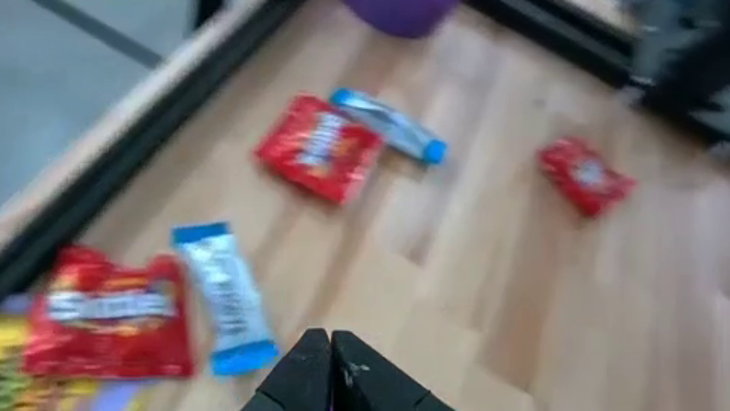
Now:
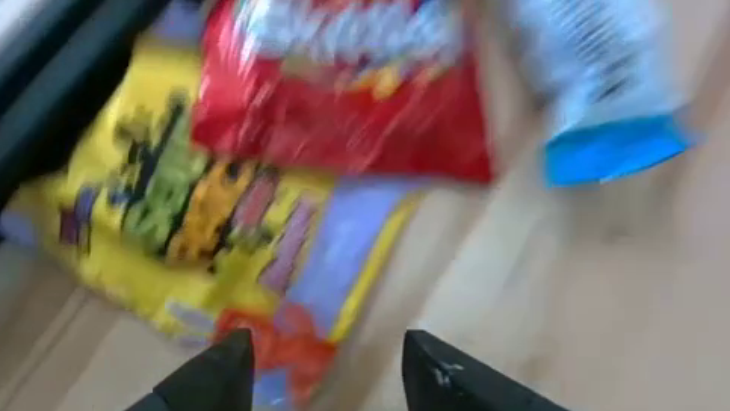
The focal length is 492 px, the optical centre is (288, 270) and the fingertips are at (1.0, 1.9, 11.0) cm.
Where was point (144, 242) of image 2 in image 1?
out of view
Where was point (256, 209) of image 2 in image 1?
[54, 403]
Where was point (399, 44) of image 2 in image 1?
[142, 309]
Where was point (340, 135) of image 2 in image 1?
[107, 358]
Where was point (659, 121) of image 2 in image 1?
[262, 343]
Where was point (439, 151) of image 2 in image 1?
[161, 363]
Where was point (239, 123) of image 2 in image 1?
[49, 356]
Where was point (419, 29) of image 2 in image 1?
[152, 301]
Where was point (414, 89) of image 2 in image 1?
[150, 331]
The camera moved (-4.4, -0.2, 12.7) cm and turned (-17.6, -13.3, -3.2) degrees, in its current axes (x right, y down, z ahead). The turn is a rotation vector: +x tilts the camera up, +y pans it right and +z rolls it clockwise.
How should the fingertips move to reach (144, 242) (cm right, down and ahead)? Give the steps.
Same point in image 1: out of view, so can't triangulate
Estimated depth ≈ 11.3 cm
Right of the camera = (x - centre x) * depth / focal length = (144 - 288) * 11.3 / 492 = -3.3 cm
Down from the camera = (y - centre y) * depth / focal length = (242 - 270) * 11.3 / 492 = -0.6 cm
From the fingertips = (right, down, depth) - fingertips = (-3.3, -0.6, 11.3) - (1.0, 1.9, 11.0) = (-4.3, -2.5, 0.3) cm
Between the fingers? no
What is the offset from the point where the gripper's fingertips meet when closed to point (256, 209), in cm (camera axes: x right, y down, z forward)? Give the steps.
Same point in image 1: (54, 403)
Lens distortion: too large to triangulate
Estimated depth ≈ 11.7 cm
Right of the camera = (x - centre x) * depth / focal length = (256 - 288) * 11.7 / 492 = -0.8 cm
Down from the camera = (y - centre y) * depth / focal length = (209 - 270) * 11.7 / 492 = -1.5 cm
From the fingertips = (right, down, depth) - fingertips = (-0.8, -1.5, 11.7) - (1.0, 1.9, 11.0) = (-1.8, -3.4, 0.7) cm
Between the fingers? no
